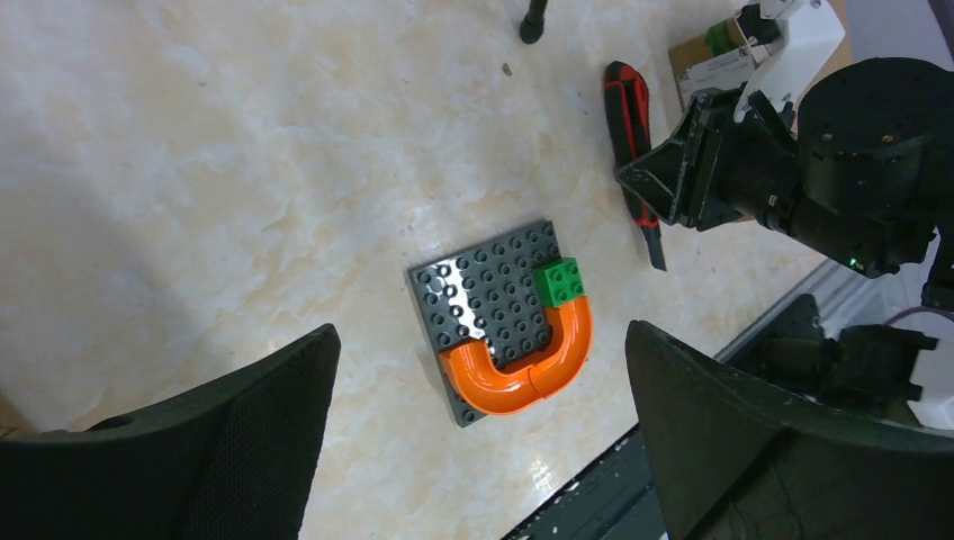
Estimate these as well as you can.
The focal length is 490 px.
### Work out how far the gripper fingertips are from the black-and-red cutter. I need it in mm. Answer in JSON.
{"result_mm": 346}

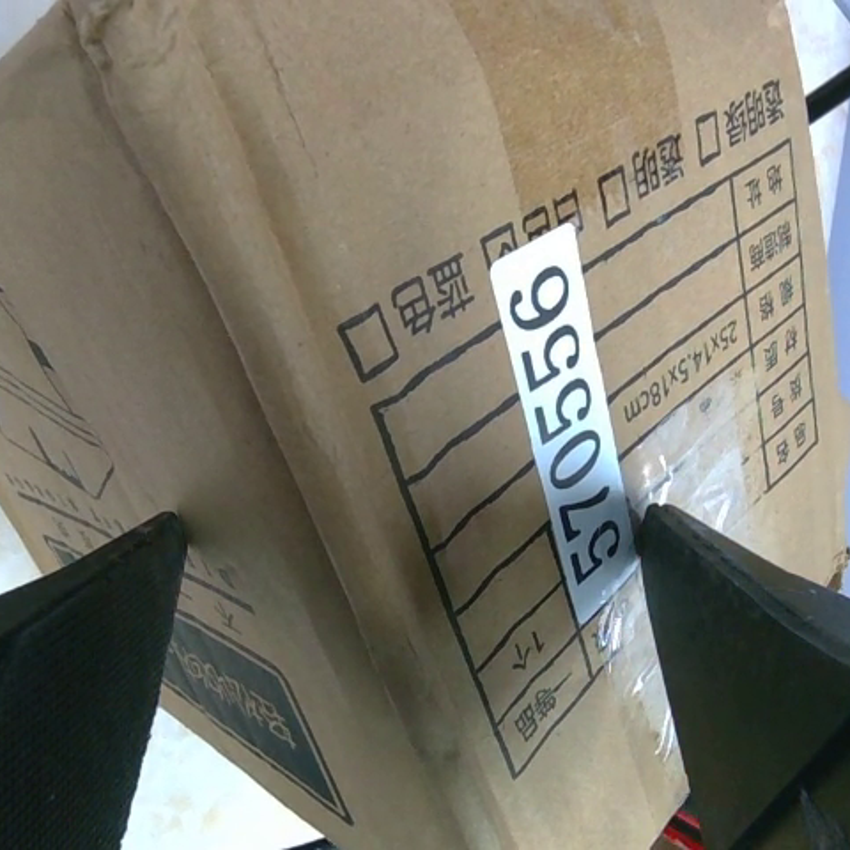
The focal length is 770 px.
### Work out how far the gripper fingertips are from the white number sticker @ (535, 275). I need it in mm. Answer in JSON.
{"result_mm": 55}

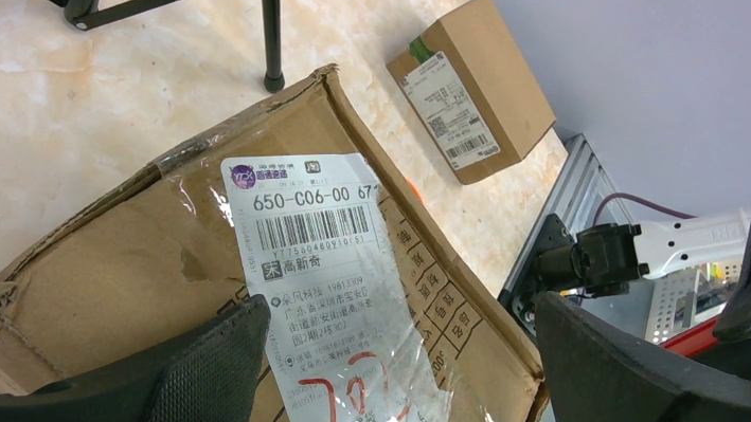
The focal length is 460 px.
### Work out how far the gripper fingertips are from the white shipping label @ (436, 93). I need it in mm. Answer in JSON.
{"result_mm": 428}

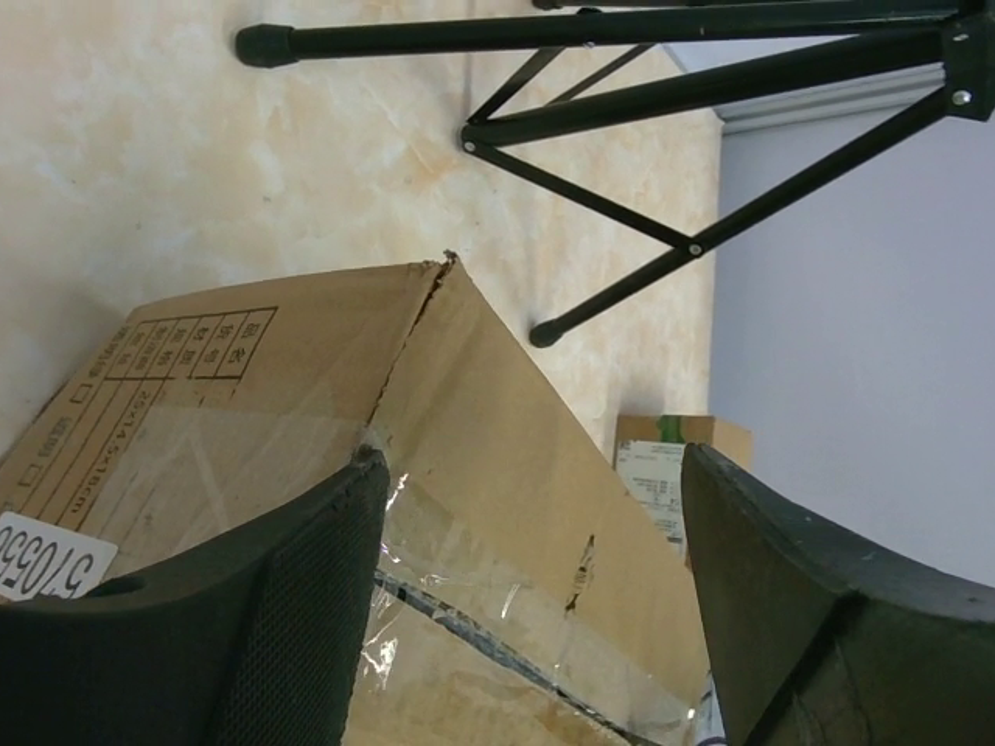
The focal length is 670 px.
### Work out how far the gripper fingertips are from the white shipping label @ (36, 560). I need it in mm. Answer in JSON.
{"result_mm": 150}

